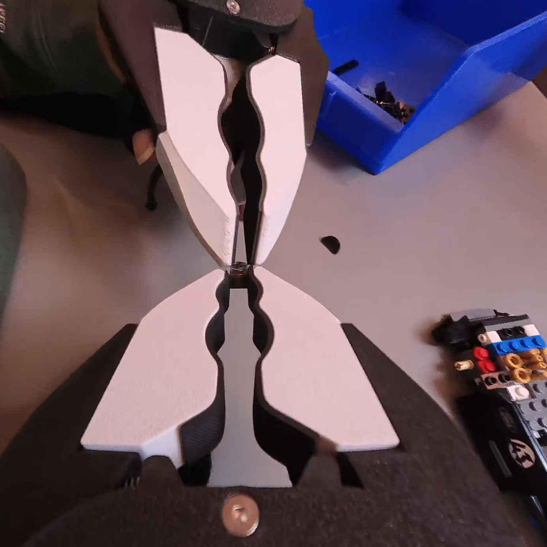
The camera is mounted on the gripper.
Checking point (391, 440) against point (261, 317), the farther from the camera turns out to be point (261, 317).
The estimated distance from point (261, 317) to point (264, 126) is 8.5 cm.
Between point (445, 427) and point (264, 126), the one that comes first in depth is point (445, 427).
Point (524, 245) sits 27.4 cm from the camera.
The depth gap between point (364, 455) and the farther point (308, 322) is 3.5 cm.
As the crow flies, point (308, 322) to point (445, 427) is 4.2 cm.
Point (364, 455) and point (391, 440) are 0.7 cm apart.
